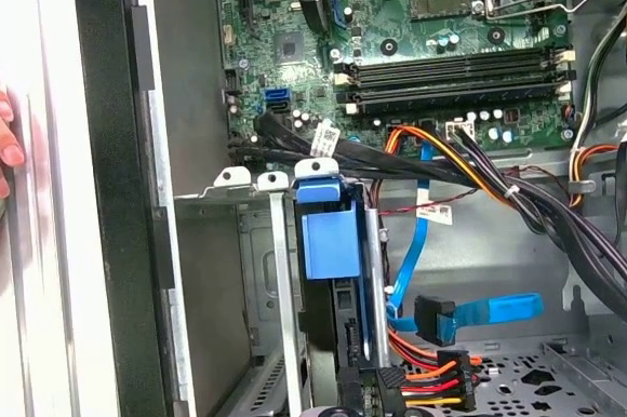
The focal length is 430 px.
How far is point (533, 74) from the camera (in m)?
0.293
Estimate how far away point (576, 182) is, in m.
0.277
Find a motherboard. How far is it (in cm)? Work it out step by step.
Location: (369, 45)
Edges: (224, 55), (572, 55)
Apparent size = 572 - 224 = 348 px
Actual size ≈ 23.9 cm
Distance from the camera = focal length × actual size / apparent size = 430 × 23.9 / 348 = 29.5 cm
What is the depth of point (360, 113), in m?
0.303
